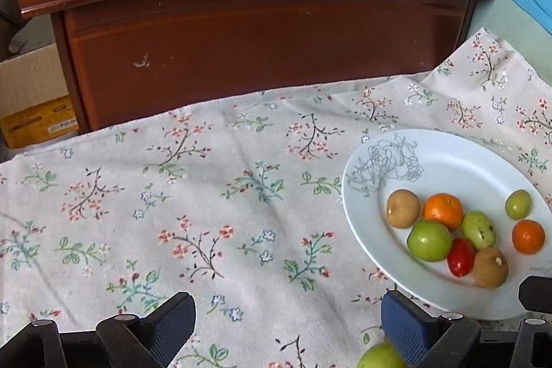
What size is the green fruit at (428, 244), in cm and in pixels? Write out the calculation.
Physical size ~ 2.8 cm
Opposite edges: (423, 260), (436, 221)
Size in the image = sqrt((436 - 423)**2 + (260 - 221)**2) = 41 px
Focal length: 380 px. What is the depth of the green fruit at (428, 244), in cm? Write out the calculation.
Distance = focal length * physical size / size in the image = 380 * 2.8 / 41 = 26.0 cm
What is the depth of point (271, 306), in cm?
23.4
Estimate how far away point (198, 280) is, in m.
0.242
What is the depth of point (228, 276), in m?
0.245
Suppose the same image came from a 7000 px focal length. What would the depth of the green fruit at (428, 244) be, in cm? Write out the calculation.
Distance = focal length * physical size / size in the image = 7000 * 2.8 / 41 = 478.0 cm
